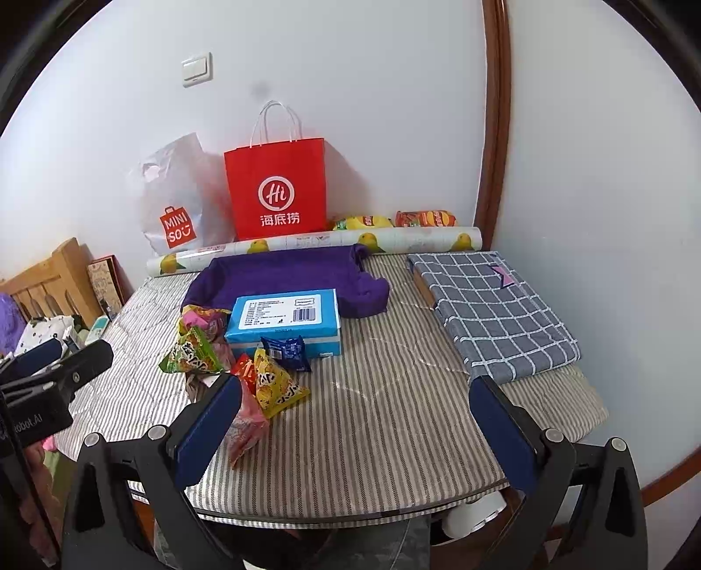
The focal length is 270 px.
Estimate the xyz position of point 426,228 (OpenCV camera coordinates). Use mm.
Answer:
(169, -169, 623)

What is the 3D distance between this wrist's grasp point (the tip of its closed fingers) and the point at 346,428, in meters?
0.188

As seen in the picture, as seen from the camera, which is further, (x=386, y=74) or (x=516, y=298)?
(x=386, y=74)

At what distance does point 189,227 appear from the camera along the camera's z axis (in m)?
0.543

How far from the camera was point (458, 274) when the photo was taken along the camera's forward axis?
1.648 ft

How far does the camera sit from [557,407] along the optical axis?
0.893 feet

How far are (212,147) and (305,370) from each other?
619 millimetres

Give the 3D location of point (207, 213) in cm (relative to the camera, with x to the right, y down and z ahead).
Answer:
(-35.4, -20.1, 54.5)

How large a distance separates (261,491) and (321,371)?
177 mm

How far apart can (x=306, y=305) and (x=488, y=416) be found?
31.1 centimetres

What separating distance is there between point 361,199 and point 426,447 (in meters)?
0.633

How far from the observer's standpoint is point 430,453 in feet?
0.825

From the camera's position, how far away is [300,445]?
261 mm

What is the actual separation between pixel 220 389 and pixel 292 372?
26.6 centimetres

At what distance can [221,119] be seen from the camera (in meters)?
0.514

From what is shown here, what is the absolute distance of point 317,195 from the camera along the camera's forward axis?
0.579 m

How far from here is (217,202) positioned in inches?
22.57

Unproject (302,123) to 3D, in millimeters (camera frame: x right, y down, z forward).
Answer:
(-134, -436, 562)

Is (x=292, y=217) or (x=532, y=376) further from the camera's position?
(x=292, y=217)

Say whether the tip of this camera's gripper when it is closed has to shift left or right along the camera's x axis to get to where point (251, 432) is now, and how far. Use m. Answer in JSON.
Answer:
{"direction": "left", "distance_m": 0.102}

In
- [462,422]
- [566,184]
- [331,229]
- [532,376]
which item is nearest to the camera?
[462,422]

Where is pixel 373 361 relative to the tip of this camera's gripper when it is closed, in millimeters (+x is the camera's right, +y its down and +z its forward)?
(21, 50, 236)

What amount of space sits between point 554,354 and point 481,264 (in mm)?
266

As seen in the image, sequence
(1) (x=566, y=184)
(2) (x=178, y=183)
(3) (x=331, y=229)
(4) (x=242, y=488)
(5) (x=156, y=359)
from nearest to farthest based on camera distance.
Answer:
1. (4) (x=242, y=488)
2. (5) (x=156, y=359)
3. (1) (x=566, y=184)
4. (2) (x=178, y=183)
5. (3) (x=331, y=229)

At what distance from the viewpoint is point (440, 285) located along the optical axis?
452mm

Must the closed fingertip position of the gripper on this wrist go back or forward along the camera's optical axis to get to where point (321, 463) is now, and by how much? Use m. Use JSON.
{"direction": "forward", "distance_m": 0.115}

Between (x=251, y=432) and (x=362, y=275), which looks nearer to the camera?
(x=251, y=432)
